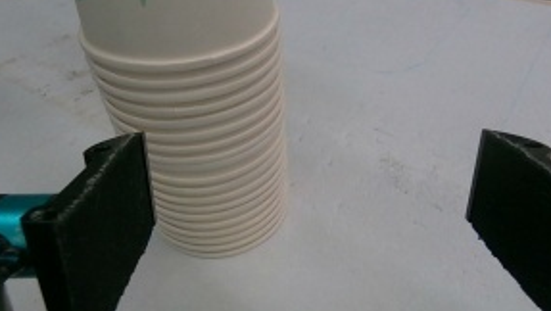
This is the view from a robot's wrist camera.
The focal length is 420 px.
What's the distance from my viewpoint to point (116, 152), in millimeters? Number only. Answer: 91
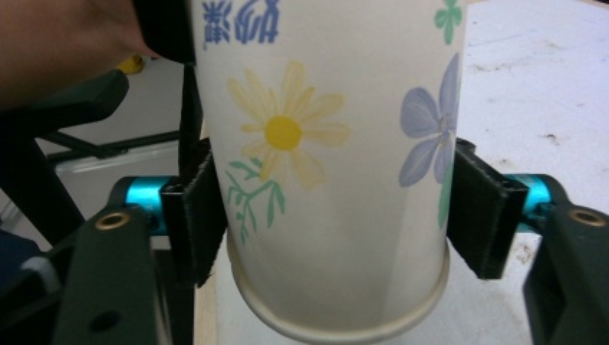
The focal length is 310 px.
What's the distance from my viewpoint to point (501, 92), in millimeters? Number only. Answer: 285
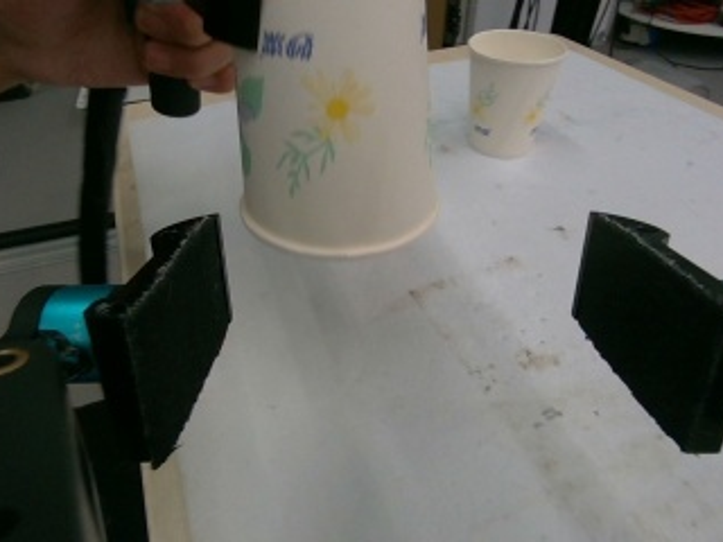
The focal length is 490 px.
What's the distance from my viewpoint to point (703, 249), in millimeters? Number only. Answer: 309
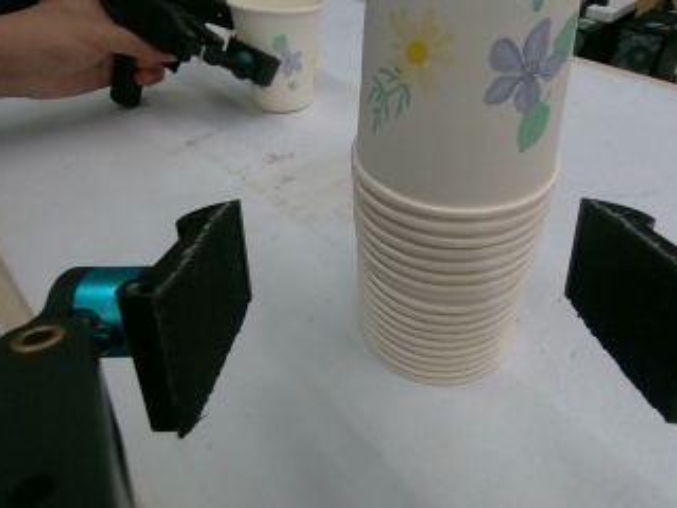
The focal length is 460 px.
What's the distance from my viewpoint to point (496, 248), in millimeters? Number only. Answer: 142
